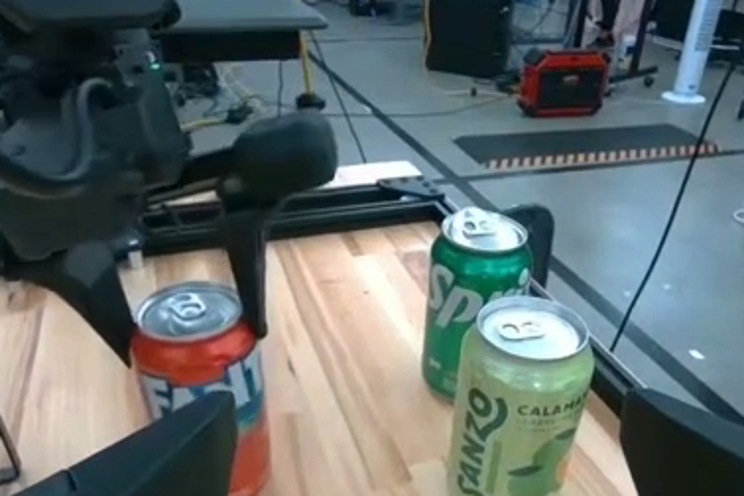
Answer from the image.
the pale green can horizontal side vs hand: Right.
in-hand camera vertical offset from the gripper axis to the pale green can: Down 10.3 cm.
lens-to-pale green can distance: 30.4 cm.
